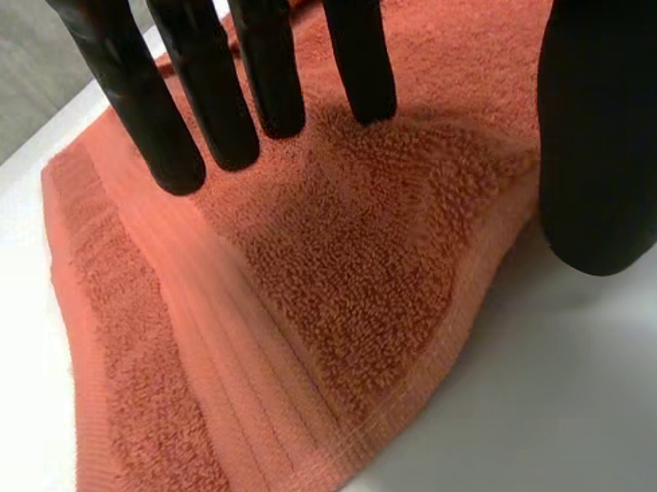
At what distance from the camera does point [156, 405] appear in m? Answer: 0.162 meters
Distance, point [47, 47] to point [23, 346] in m? Answer: 0.519 meters
How far is point [156, 405] located from point [11, 84] in m? Answer: 0.602 meters
